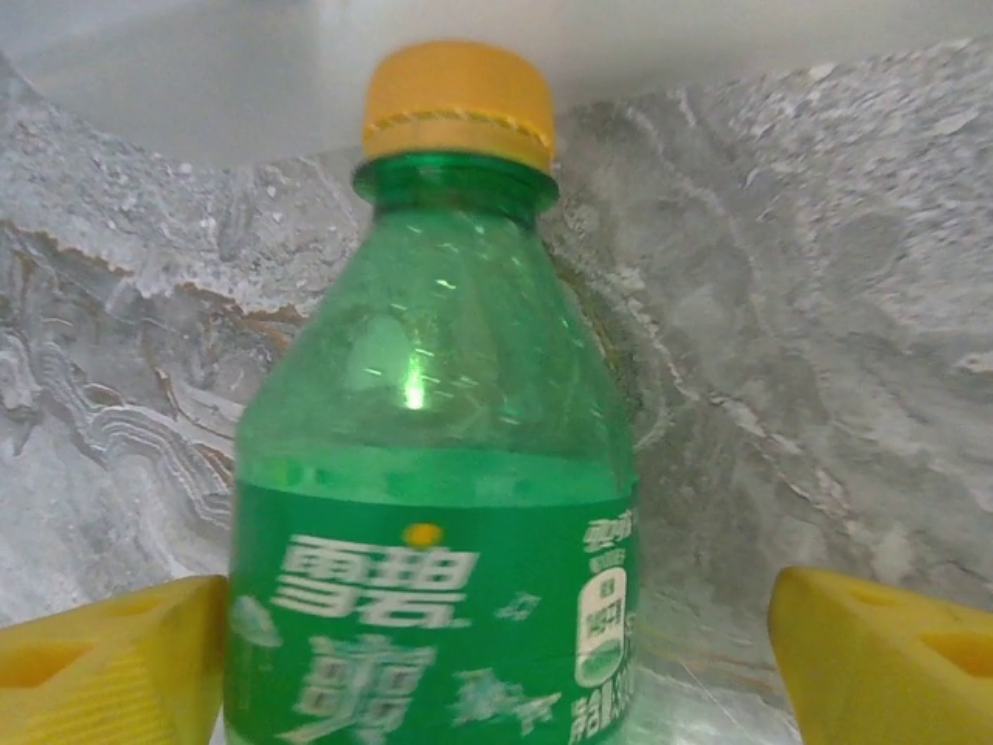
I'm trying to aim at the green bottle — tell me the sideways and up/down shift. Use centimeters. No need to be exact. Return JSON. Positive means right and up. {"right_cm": -1, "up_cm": 2}
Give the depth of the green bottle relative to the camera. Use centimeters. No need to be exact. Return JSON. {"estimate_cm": 7}
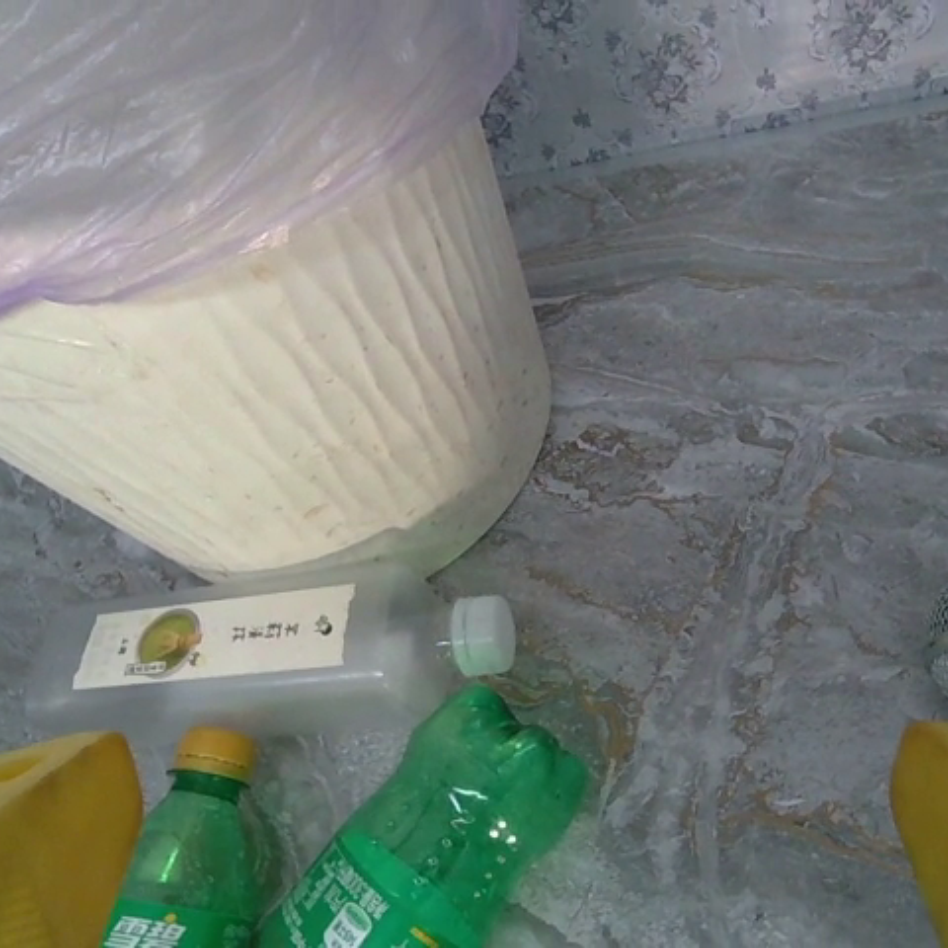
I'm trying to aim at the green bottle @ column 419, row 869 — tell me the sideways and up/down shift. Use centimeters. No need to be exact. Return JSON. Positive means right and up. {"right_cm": -3, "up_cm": -14}
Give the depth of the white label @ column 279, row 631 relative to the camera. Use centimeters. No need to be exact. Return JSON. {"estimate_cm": 30}
